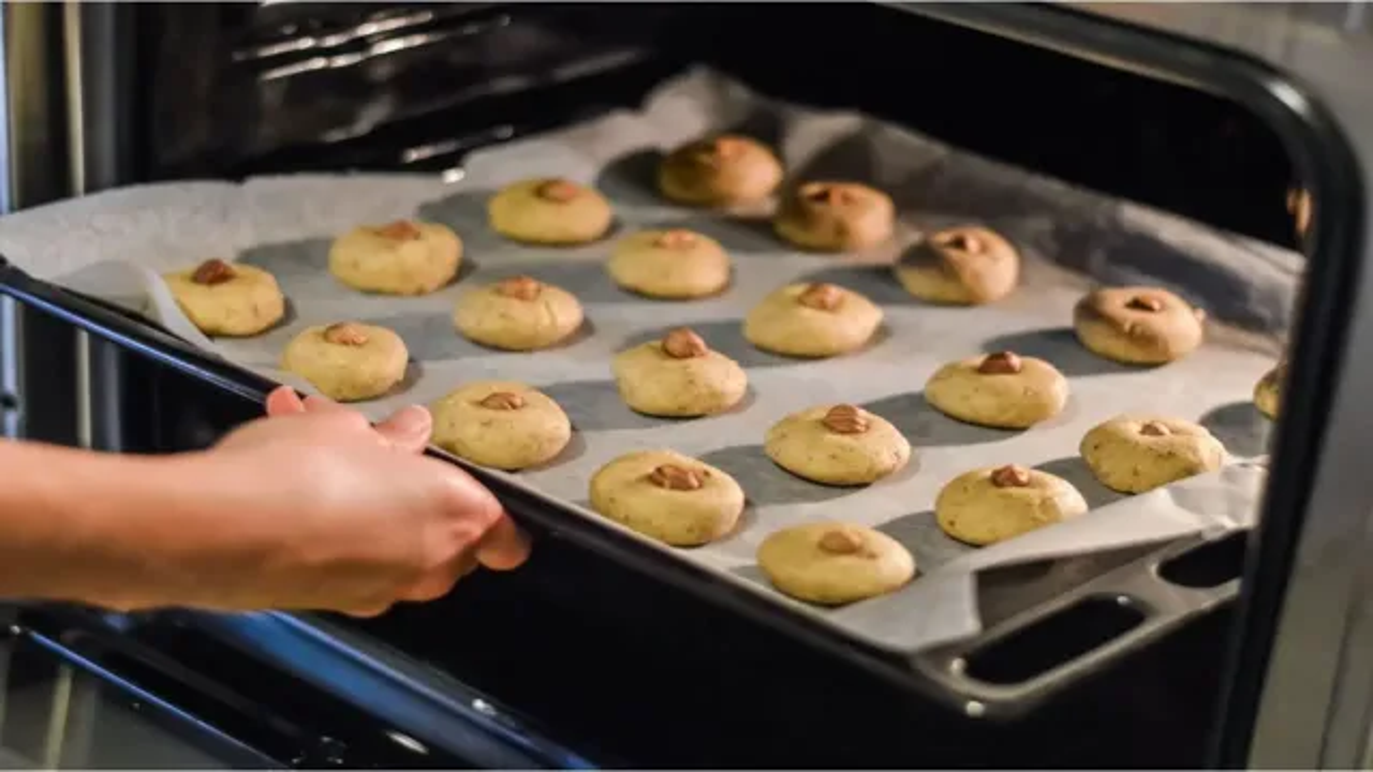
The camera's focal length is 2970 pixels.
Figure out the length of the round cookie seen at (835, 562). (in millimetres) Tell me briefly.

52 millimeters.

